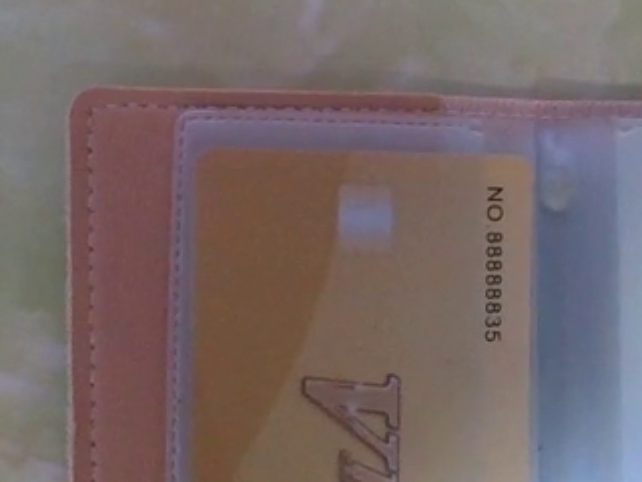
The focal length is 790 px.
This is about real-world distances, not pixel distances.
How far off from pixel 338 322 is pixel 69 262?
0.138 feet

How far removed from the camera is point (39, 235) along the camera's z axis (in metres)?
0.12

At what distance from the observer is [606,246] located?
13.3cm

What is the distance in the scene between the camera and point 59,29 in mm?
122

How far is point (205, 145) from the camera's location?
4.67 inches

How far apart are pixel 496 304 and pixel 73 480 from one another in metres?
0.07

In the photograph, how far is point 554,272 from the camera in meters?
0.13

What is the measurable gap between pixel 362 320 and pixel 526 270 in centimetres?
2.8

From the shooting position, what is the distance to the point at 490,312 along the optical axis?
0.13m

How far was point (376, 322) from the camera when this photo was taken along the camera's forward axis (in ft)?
0.41

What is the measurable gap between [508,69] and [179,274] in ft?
0.22

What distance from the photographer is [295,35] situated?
5.09 inches

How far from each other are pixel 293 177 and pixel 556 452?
0.07 m

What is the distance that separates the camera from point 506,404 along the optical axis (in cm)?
12.8

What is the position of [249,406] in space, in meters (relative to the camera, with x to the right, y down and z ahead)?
(-0.011, 0.025, 0.120)

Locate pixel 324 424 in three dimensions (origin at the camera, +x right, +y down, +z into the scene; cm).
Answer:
(0.0, 2.8, 12.3)

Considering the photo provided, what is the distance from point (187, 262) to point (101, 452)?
0.03 meters

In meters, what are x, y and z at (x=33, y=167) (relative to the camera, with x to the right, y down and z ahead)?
(-0.045, -0.011, 0.121)
